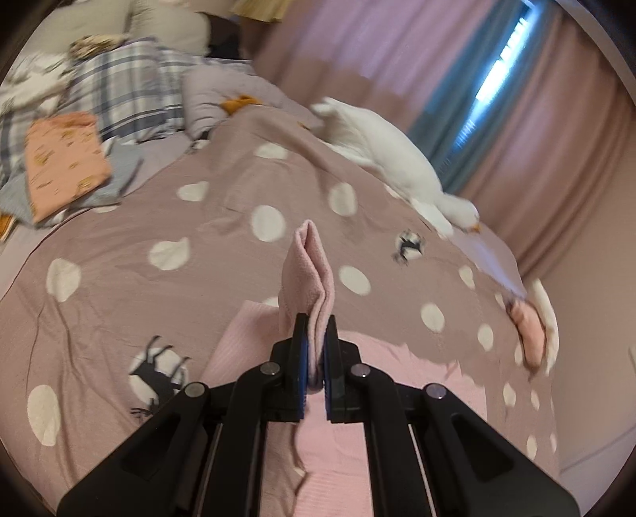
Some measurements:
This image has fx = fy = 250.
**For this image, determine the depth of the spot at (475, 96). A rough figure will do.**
About 830 millimeters

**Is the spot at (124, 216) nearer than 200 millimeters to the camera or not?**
No

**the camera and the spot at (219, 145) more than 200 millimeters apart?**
Yes

